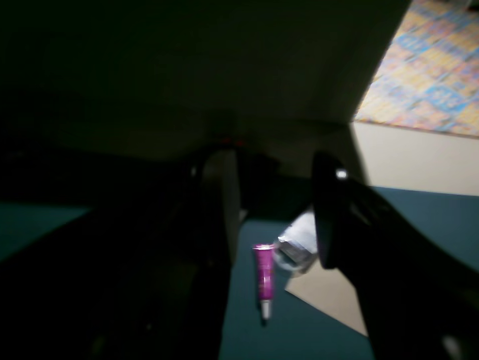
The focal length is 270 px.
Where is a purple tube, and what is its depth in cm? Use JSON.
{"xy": [263, 249], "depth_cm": 32.0}
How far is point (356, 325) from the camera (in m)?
0.291
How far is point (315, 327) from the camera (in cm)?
28.5
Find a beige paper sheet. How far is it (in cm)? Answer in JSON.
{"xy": [321, 286], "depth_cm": 30.8}
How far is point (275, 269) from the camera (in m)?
0.313
